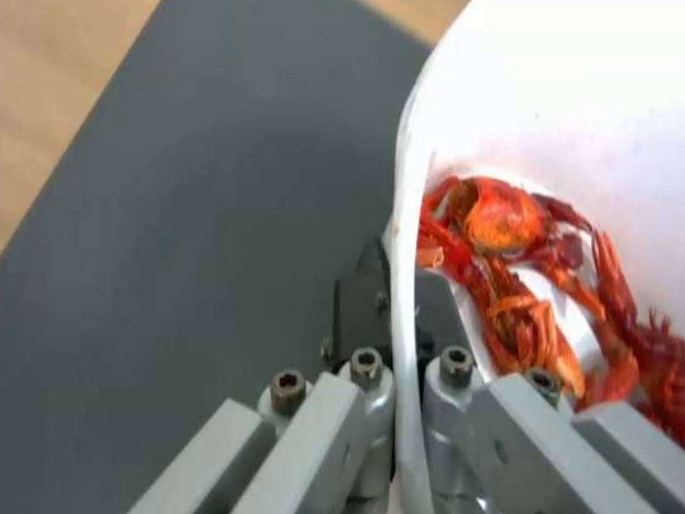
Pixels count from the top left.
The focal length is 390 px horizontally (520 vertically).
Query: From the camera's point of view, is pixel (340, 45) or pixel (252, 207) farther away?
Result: pixel (340, 45)
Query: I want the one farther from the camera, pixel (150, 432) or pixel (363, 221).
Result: pixel (363, 221)
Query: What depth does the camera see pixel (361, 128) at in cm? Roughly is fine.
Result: ~33 centimetres
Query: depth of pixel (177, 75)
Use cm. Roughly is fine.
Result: ~29 centimetres
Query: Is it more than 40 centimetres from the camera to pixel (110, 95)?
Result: no
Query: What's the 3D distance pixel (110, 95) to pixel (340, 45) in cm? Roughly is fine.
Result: ~19 centimetres
